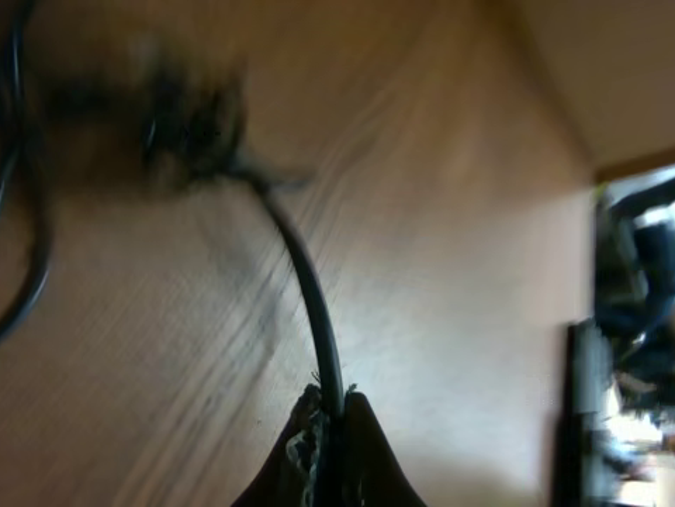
Query: What's the depth to the point at column 180, row 316, in centimeters? Roughly is fine. Say it as you would aloud.
Result: Eighteen centimetres.
Query: distance camera the point at column 52, row 385
In centimeters, please. Roughly is fine. Say it as you would aloud.
Result: Fifteen centimetres.
Query: Give the depth of the point at column 556, row 397 relative to the camera. In centimeters, please. Roughly is fine. Say it as you would aloud.
Result: Forty-three centimetres.
Query: Estimate the camera's range to the point at column 393, row 89. In centimeters, please. Roughly is fine. Say it as you would aloud.
Result: Thirty-three centimetres.
Query: I'm trying to tell which is farther from the camera, the point at column 197, row 306 or the point at column 69, row 342.
Result: The point at column 197, row 306.
Query: depth from camera for the point at column 360, row 175
In centimeters, please. Roughly is fine. Say it as you would aloud.
Result: Twenty-eight centimetres.
Query: Can you measure the point at column 180, row 316 to the point at column 393, row 89, in centimeters? Roughly is fine. Say it as you would aloud.
Result: Twenty-three centimetres.
